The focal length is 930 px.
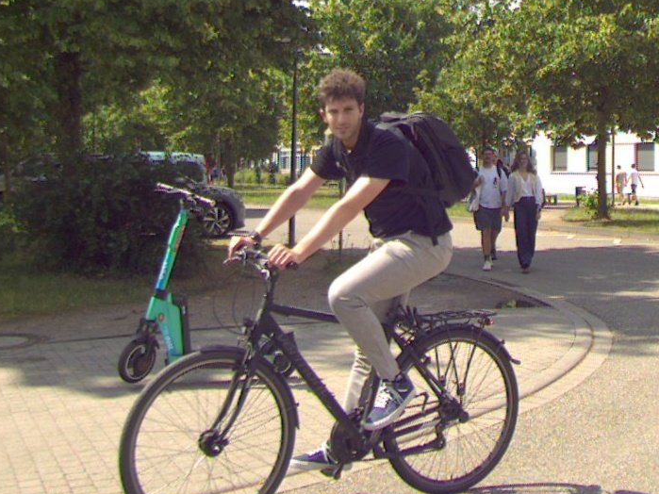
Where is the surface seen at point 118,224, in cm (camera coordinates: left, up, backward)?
(243, 27, -1108)

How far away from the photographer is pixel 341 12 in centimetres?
3143

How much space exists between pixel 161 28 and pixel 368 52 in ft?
74.3

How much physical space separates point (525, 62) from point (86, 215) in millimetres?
14139

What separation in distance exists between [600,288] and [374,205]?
7.70m

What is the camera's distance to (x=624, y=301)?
9.76 metres

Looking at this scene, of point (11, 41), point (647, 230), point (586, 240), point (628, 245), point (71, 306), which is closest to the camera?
point (71, 306)

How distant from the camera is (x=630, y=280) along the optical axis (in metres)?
11.5

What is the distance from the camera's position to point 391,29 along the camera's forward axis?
1265 inches

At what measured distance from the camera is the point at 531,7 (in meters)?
23.9

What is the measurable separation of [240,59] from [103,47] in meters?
1.83

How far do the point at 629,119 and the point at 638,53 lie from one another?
1135 cm

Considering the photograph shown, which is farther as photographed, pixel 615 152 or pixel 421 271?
pixel 615 152

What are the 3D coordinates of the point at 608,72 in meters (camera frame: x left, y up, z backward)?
(-6.53, 3.89, -20.95)

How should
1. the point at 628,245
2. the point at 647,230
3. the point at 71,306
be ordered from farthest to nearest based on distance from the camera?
the point at 647,230
the point at 628,245
the point at 71,306

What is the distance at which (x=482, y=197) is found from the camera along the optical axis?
155 inches

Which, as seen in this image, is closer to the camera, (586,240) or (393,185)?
(393,185)

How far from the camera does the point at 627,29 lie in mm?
18966

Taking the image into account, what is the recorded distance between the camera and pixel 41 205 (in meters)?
10.8

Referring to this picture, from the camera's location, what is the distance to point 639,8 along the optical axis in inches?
794

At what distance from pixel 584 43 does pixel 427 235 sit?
17.0m

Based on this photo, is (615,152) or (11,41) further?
(615,152)

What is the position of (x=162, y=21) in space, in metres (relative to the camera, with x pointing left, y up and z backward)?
(1.96, 2.58, -10.99)
